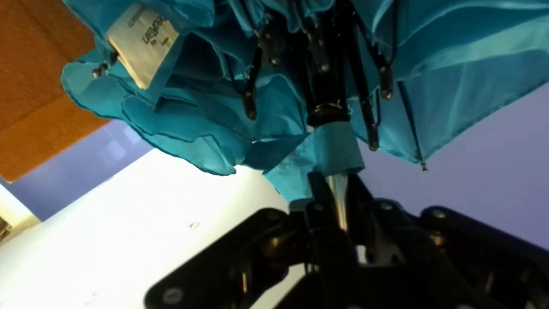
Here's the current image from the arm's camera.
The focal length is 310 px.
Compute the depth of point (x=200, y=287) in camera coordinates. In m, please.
0.085 m
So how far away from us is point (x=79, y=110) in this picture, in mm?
235 mm
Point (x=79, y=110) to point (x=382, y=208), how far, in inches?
8.9 in
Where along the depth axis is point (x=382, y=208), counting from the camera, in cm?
12.4 cm
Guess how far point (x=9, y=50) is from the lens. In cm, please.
21.3 cm
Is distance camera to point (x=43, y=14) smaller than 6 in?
no
